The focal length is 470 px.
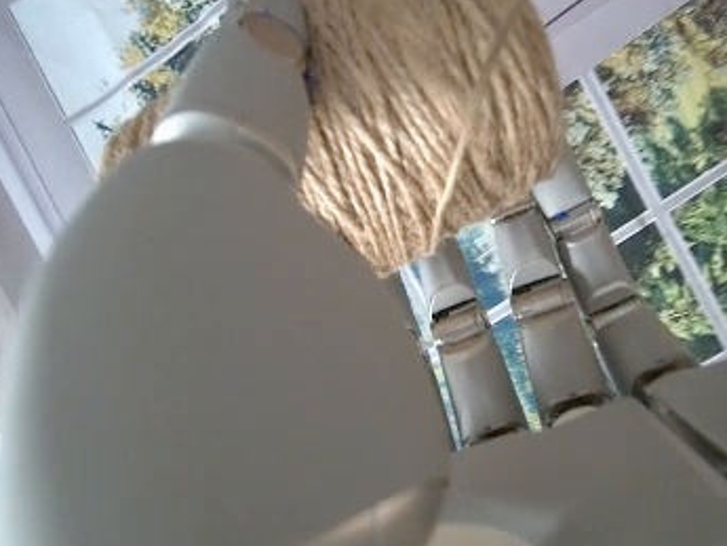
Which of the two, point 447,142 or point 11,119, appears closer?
point 447,142

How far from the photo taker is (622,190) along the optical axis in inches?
14.20

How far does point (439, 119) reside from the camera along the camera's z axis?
0.333ft

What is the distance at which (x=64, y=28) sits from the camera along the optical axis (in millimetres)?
479

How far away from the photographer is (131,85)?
1.516 ft

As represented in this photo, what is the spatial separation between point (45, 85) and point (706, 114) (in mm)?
573

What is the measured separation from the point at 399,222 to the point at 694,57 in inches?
14.62

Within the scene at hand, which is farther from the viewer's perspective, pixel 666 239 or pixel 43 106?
pixel 43 106

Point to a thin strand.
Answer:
[477,95]

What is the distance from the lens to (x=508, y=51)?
0.321ft

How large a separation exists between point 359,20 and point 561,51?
0.33 meters

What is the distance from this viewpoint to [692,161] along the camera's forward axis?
0.35 metres

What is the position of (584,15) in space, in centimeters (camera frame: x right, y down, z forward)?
(17.5, -18.4, 36.7)

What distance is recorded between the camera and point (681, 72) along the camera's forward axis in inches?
13.83

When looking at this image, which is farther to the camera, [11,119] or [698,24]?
[11,119]

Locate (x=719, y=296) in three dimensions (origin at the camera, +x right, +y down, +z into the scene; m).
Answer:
(0.284, 0.017, 0.344)

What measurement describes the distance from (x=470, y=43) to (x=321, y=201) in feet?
0.14

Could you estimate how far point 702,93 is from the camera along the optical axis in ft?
1.14
